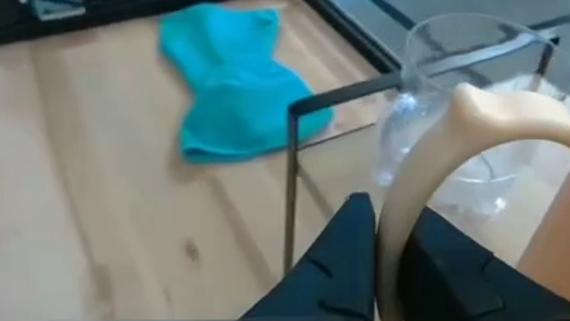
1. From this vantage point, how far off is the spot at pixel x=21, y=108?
About 53 centimetres
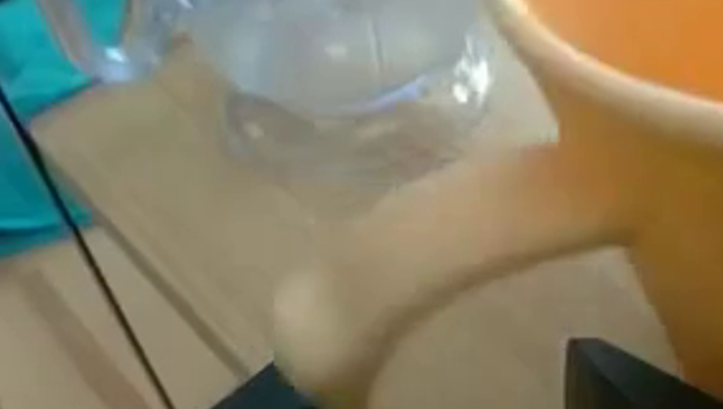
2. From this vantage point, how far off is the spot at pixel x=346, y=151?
About 18 centimetres
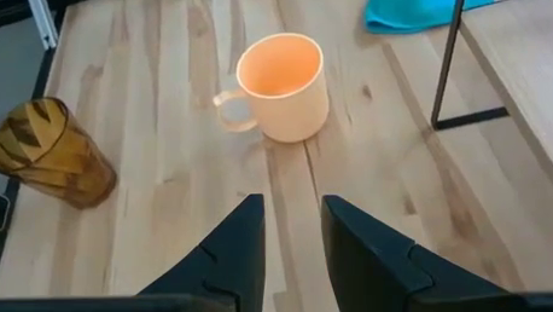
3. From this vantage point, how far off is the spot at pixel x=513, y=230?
About 34 centimetres
